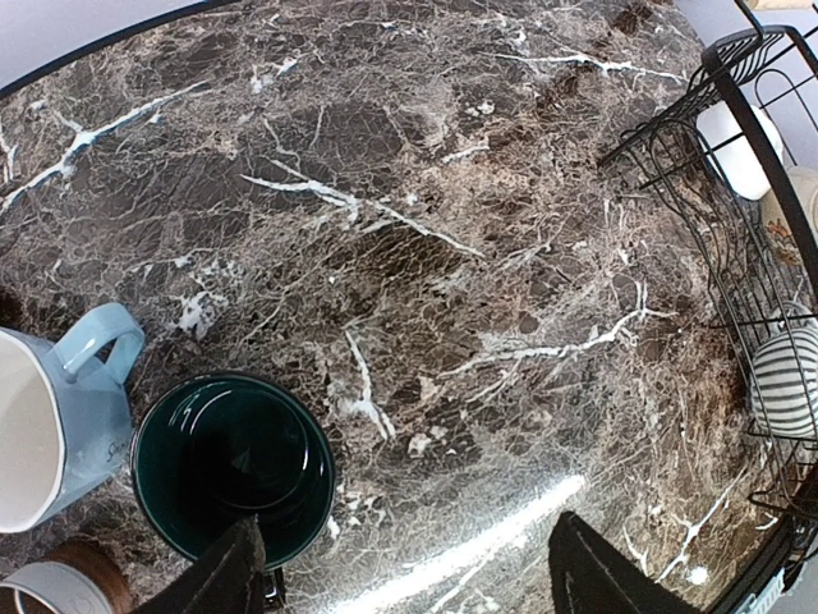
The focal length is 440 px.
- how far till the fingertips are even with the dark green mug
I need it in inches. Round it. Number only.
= 5
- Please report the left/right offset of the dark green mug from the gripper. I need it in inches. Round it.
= 4 left
